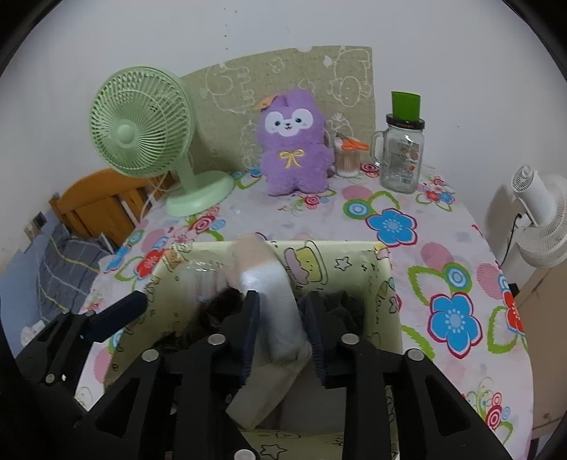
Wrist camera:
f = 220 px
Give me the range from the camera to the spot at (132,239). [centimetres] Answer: ~39.7 cm
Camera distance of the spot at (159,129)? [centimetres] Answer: ~27.3 cm
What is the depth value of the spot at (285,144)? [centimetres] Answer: ~37.0 cm
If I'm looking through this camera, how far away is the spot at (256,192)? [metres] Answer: ~0.443 m
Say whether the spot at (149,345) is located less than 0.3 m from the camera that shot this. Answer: yep
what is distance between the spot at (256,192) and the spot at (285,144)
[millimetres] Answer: ~120 mm
